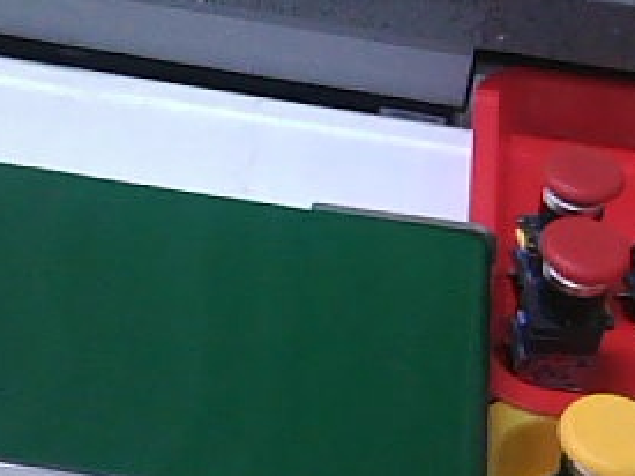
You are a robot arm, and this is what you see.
> Please report the distance between the lens and point (345,380).
About 40.8 centimeters
> What's the z-distance of point (347,248) from the camera?
About 46.1 centimeters
> What's the front-to-back distance from point (236,433) to point (317,15), relative to the camera?
About 22.4 centimeters
